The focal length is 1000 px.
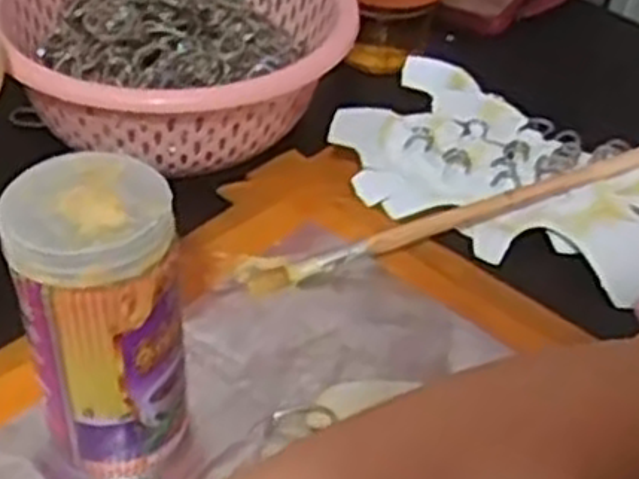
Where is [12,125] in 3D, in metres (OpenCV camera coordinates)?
(-0.197, -0.073, 0.632)

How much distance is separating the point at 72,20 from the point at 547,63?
33.2 centimetres

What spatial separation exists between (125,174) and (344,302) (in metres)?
0.177

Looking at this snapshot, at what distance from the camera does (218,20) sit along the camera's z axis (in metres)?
0.660

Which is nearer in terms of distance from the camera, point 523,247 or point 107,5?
point 523,247

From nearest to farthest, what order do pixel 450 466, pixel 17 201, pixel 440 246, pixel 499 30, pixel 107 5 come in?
1. pixel 450 466
2. pixel 17 201
3. pixel 440 246
4. pixel 107 5
5. pixel 499 30

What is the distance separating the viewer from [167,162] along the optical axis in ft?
1.901

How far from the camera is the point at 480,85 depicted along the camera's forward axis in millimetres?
654

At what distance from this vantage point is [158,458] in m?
0.442

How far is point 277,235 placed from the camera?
578mm

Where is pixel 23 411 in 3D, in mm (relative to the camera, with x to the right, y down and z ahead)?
(-138, 80, 462)

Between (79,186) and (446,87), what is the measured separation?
1.050 feet

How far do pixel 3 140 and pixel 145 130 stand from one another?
131 mm

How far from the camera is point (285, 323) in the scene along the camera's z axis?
510mm

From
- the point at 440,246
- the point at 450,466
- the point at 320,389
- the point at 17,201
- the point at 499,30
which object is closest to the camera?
the point at 450,466

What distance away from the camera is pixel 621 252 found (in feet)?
1.810

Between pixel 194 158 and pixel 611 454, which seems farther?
pixel 194 158

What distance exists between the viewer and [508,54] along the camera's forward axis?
2.351ft

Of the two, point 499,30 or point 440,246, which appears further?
point 499,30

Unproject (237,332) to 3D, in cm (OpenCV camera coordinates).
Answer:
(-4.2, 4.7, 50.9)

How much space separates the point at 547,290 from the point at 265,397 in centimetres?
17.2

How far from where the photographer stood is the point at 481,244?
56.9cm

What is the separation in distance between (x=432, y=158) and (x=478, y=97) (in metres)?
0.070
